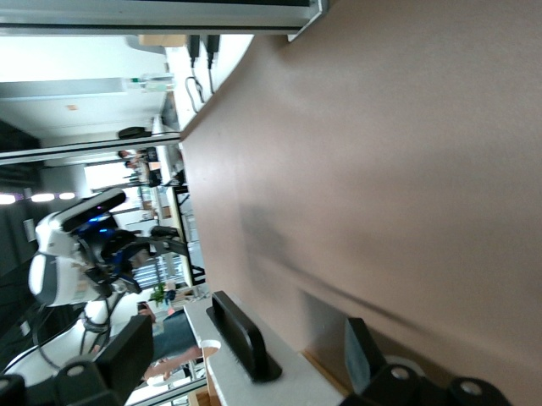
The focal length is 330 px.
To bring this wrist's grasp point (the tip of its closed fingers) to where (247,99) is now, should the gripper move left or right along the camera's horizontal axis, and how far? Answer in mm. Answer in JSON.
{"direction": "left", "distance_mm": 35}

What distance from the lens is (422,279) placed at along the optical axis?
283 mm

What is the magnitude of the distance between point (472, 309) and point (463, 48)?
184 millimetres

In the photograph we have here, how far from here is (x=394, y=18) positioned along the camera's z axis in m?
0.26

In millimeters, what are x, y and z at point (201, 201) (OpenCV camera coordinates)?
(-270, -10, 1245)

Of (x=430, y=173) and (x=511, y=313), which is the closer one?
(x=511, y=313)

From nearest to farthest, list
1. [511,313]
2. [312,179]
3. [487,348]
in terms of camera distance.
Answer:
[511,313] → [487,348] → [312,179]

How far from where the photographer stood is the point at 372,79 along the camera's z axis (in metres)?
0.29

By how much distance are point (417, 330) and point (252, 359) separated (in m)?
0.15

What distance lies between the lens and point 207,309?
15.57 inches

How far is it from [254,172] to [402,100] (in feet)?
1.29

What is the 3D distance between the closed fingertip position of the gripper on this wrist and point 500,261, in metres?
0.17

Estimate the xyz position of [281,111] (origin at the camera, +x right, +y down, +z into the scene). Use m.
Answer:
(0.012, -0.135, 0.473)

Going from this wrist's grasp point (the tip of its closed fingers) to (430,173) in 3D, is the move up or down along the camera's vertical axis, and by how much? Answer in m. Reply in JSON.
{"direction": "up", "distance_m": 0.084}

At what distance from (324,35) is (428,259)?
0.811 ft

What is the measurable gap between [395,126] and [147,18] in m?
0.23

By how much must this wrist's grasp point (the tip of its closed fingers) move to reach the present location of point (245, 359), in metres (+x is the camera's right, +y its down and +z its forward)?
(-0.012, 0.069, 0.107)

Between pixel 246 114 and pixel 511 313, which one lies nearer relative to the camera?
pixel 511 313

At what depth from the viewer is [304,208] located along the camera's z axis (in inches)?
18.42

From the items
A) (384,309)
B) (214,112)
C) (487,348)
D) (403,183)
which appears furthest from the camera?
(214,112)

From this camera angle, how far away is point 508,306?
0.22 meters

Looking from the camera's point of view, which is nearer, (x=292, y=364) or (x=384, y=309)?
(x=292, y=364)

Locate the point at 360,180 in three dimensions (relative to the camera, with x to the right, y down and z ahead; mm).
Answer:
(90, -24, 337)

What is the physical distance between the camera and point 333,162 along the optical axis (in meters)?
0.38

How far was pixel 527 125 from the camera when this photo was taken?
0.18 metres

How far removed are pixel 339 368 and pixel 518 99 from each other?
1.344 ft

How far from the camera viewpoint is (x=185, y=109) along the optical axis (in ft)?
3.94
